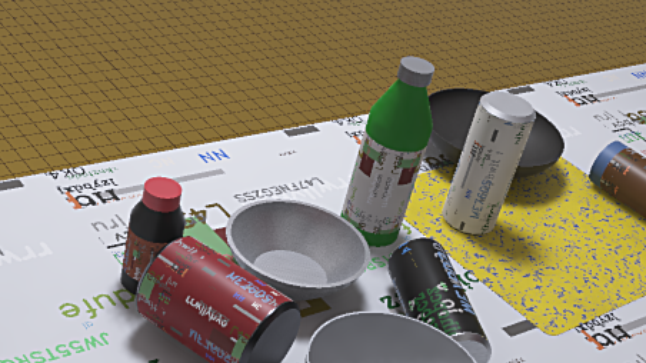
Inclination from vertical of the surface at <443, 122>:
55°
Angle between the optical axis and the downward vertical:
59°
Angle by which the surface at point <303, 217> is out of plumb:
32°
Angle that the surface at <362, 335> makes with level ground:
68°
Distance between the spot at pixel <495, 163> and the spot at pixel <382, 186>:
115 mm
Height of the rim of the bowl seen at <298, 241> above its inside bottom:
34 mm
